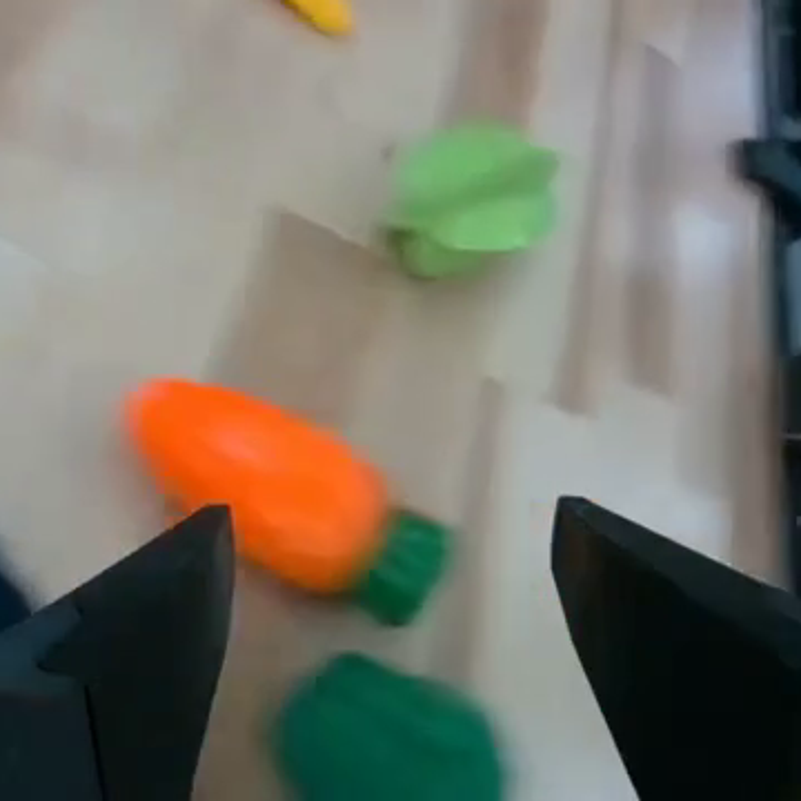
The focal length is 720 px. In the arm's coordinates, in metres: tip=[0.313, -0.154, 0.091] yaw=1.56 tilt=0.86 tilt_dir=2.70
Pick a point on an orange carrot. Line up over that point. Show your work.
Orange carrot: pixel (270, 490)
Spot straight below the gripper: (203, 614)
Offset right in the image ≈ 0.005 m
Offset up in the image ≈ 0.025 m
Image right, in the arm's axes = (cos(yaw), sin(yaw)) = (cos(1.56), sin(1.56)) = (0.011, 1.000)
Image up, in the arm's axes = (-sin(yaw), cos(yaw)) = (-1.000, 0.011)
Move = offset right × image right + offset up × image up = 0.005 × (0.011, 1.000) + 0.025 × (-1.000, 0.011) = (-0.025, 0.005) m
Goal = tip + move = (0.313, -0.154) + (-0.025, 0.005) = (0.288, -0.149) m
Distance to move = √((-0.025)² + 0.005²) = 0.025 m
Lined up before moving (within 0.02 m)? 0.025 ≥ 0.02, so no
